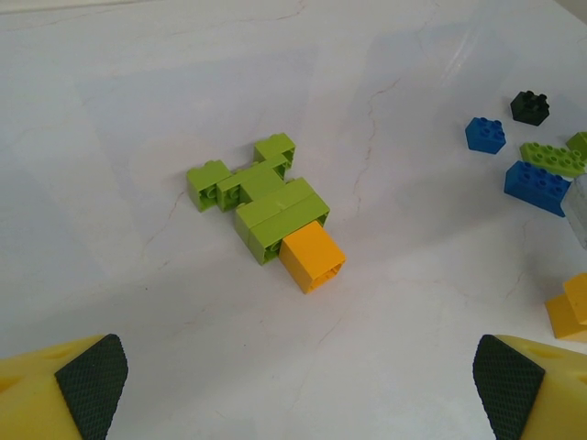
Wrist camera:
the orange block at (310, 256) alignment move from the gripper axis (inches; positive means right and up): 0.4, -2.5
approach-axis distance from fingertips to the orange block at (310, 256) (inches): 6.1
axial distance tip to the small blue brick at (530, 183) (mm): 263
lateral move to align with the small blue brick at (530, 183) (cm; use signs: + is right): 22.8
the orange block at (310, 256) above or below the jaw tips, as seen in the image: above
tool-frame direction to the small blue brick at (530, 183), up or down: down
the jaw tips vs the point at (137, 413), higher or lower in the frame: higher
